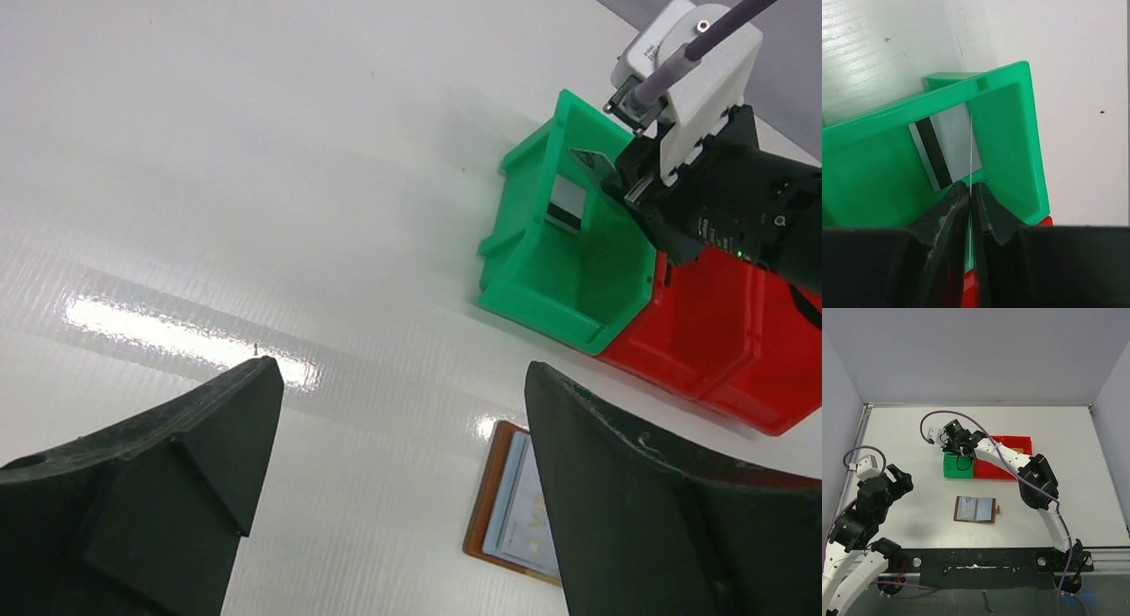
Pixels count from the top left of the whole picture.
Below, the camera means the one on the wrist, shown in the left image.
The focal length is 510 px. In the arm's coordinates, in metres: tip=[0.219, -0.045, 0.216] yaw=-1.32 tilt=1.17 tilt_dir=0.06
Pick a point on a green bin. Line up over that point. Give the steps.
Green bin: pixel (565, 255)
Where the gripper would land: (276, 398)
Error right in the picture ≈ 0.250 m
Error up in the picture ≈ 0.137 m
Picture right, in the arm's axes = (cos(yaw), sin(yaw)) = (cos(-1.32), sin(-1.32)) = (0.248, -0.969)
Picture up, in the arm's axes = (-sin(yaw), cos(yaw)) = (0.969, 0.248)
Move = error right × picture right + error up × picture up = 0.250 × (0.248, -0.969) + 0.137 × (0.969, 0.248) = (0.195, -0.208) m
Goal = tip + move = (0.219, -0.045) + (0.195, -0.208) = (0.414, -0.253) m
Distance to move = √(0.195² + (-0.208)²) = 0.285 m
Already lined up (within 0.02 m)? 0.285 ≥ 0.02, so no
